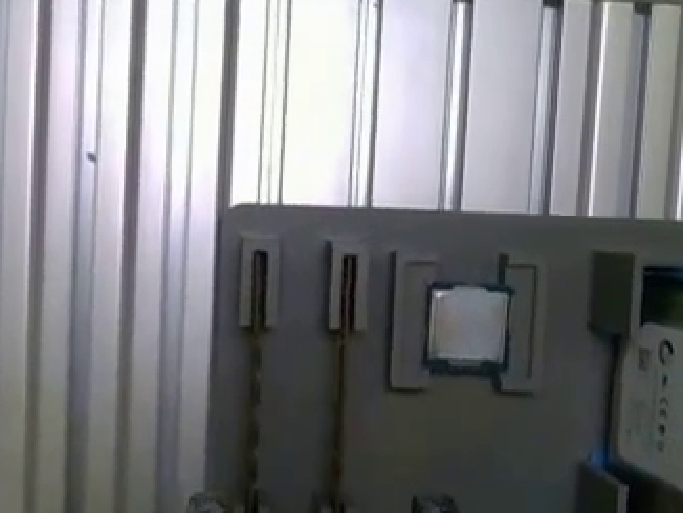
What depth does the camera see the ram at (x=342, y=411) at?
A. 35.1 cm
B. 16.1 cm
A. 35.1 cm
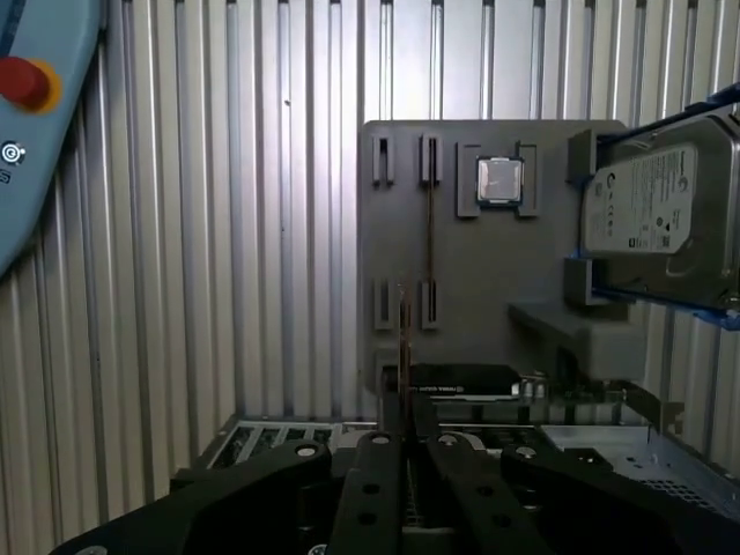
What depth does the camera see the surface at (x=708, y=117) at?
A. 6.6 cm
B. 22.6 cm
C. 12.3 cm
B. 22.6 cm
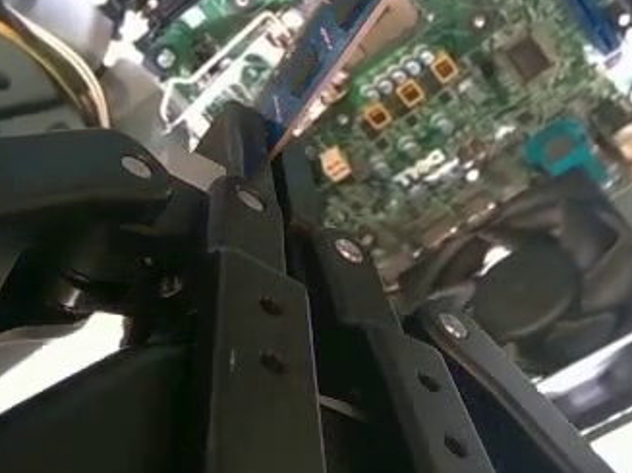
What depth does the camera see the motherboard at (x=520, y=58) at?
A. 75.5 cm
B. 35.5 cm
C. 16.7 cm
B. 35.5 cm
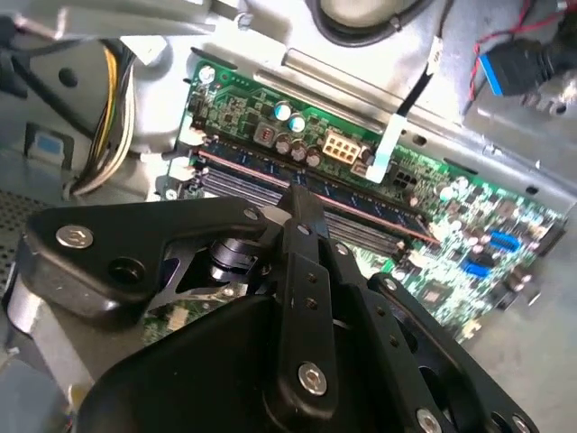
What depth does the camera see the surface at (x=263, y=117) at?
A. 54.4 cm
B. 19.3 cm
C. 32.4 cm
B. 19.3 cm
